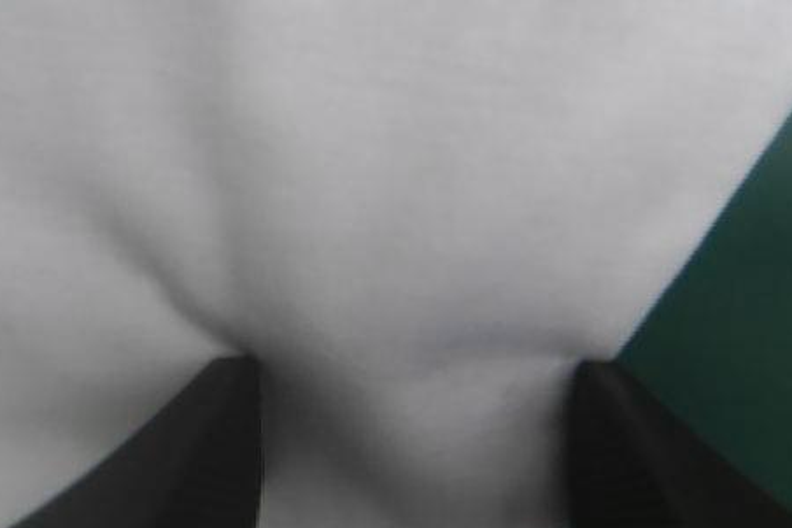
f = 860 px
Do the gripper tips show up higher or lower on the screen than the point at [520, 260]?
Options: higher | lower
lower
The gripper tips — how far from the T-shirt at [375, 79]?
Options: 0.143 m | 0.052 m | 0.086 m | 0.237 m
0.052 m
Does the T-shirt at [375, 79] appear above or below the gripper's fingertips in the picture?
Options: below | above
above
